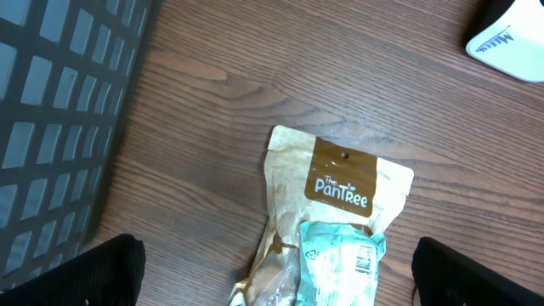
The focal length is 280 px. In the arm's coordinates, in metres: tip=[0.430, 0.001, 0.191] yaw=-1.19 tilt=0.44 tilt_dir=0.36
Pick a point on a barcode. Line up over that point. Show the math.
Barcode: pixel (363, 263)
Spot straight below the gripper: (269, 186)
Gap right in the image ≈ 0.082 m
Gap up in the image ≈ -0.062 m
Image right, in the arm's axes = (cos(yaw), sin(yaw)) = (cos(-1.19), sin(-1.19)) = (0.372, -0.928)
Image up, in the arm's axes = (-sin(yaw), cos(yaw)) = (0.928, 0.372)
Move = gap right × image right + gap up × image up = 0.082 × (0.372, -0.928) + (-0.062) × (0.928, 0.372) = (-0.027, -0.099) m
New position = tip + move = (0.430, 0.001) + (-0.027, -0.099) = (0.403, -0.098) m
Distance to move = √((-0.027)² + (-0.099)²) = 0.103 m
Lined up already (within 0.02 m)? 0.103 ≥ 0.02, so no
